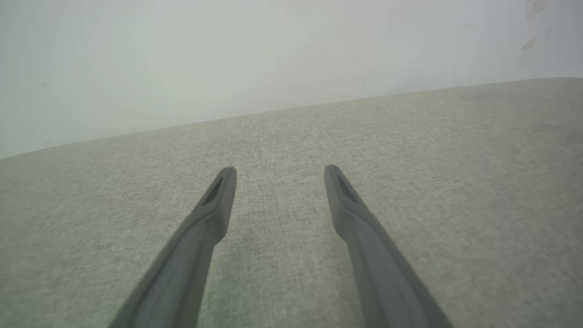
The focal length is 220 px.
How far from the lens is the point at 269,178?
0.164 metres

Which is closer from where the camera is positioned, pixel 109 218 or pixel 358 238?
pixel 358 238

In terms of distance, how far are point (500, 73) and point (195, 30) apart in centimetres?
71.4

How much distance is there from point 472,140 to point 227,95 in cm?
40.4

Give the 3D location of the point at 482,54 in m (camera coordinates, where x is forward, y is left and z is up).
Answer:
(0.504, -0.447, 0.240)

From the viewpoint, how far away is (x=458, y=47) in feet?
1.590

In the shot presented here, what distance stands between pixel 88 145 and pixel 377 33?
0.507 metres

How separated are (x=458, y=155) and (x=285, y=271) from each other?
0.159 metres

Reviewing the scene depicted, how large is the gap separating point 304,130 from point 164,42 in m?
0.332

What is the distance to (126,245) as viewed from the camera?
0.402 ft

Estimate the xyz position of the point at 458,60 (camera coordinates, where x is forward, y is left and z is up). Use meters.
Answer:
(0.500, -0.384, 0.222)

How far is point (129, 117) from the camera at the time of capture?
0.437m

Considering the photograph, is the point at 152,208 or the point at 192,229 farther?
the point at 152,208

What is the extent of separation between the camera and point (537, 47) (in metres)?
0.517

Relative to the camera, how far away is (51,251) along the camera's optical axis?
0.122 m

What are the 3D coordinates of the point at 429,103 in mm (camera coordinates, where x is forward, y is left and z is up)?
(273, -171, 66)

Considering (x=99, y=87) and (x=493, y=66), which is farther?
(x=493, y=66)

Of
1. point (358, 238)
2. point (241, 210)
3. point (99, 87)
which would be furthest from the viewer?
point (99, 87)

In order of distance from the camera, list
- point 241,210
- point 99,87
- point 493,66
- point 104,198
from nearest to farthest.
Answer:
point 241,210 < point 104,198 < point 99,87 < point 493,66

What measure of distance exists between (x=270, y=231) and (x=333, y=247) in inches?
1.39

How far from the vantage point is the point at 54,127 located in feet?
1.380

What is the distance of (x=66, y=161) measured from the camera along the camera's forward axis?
0.715ft

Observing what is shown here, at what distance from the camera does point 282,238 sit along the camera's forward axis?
12.0cm
